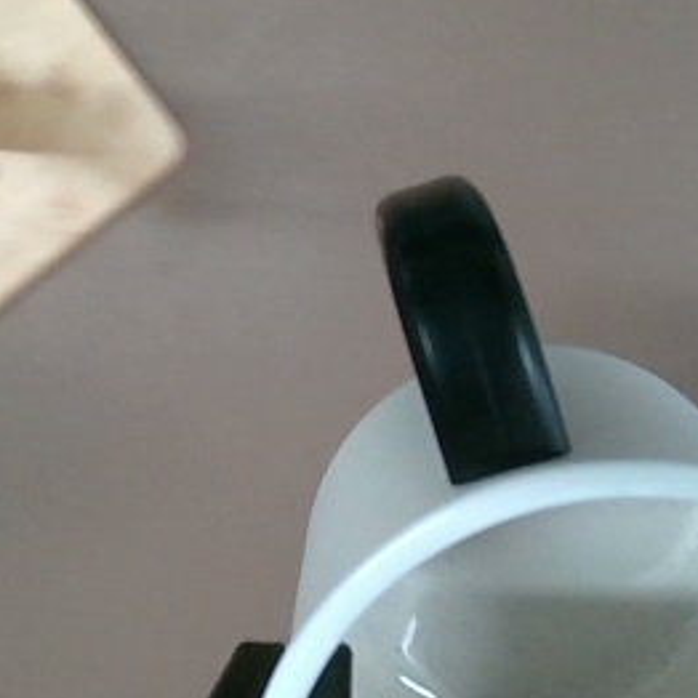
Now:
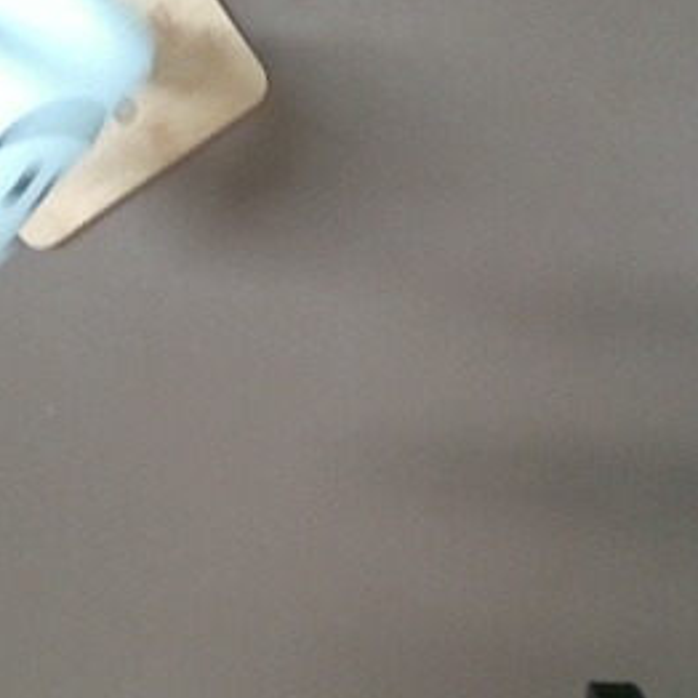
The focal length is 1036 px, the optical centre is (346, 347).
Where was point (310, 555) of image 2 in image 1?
hidden
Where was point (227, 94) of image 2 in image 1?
[138, 158]
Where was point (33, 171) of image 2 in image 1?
moved
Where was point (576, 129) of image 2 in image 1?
[532, 172]
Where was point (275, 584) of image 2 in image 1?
out of view
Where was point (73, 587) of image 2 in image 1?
out of view
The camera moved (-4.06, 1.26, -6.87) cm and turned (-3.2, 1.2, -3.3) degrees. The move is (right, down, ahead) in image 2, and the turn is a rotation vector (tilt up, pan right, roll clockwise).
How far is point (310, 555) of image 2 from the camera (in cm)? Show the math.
Same point in image 1: hidden, so can't triangulate
Depth: about 59.1 cm
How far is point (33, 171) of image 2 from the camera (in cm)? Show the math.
Same point in image 1: it moved, so can't triangulate
Depth: about 30.4 cm
